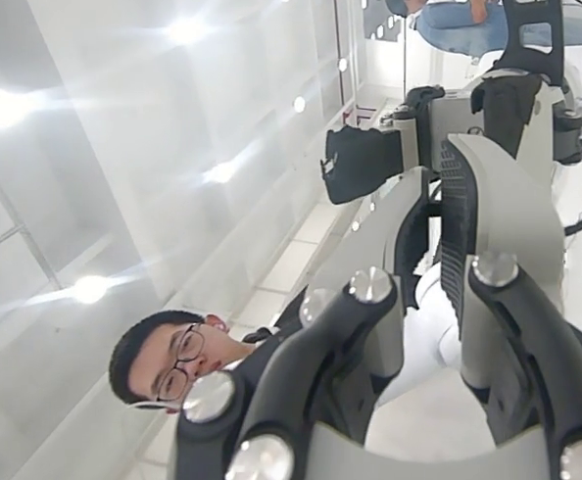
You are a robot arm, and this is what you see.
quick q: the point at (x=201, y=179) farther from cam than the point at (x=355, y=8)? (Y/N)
N
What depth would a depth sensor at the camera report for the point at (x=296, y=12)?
17.7 feet.
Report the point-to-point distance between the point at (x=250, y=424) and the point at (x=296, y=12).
About 19.9 feet.
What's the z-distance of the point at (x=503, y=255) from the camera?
Roughly 0.3 feet from the viewpoint.
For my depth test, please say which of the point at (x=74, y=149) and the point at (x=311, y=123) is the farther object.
The more distant is the point at (x=311, y=123).
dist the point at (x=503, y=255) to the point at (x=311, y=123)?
It's about 21.2 feet.
